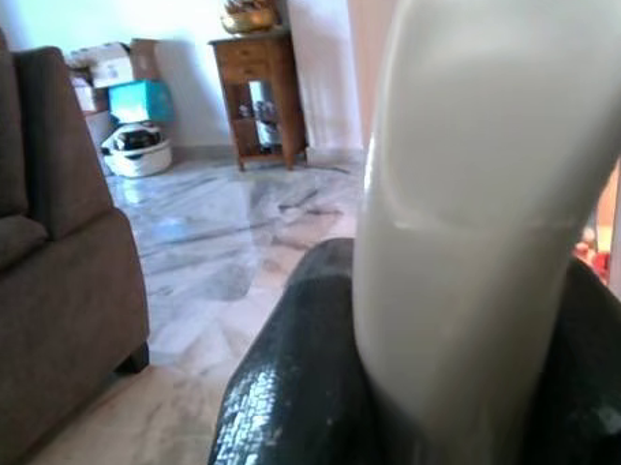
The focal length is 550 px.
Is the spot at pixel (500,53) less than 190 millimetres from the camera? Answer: Yes
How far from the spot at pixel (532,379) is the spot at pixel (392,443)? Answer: 19 millimetres
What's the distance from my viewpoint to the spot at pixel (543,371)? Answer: 65 millimetres
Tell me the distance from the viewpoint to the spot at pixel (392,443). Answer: 65 millimetres
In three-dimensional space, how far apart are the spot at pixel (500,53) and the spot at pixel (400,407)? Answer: 51 millimetres
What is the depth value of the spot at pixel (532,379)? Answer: 64 millimetres
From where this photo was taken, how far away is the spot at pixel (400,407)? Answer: 63 millimetres
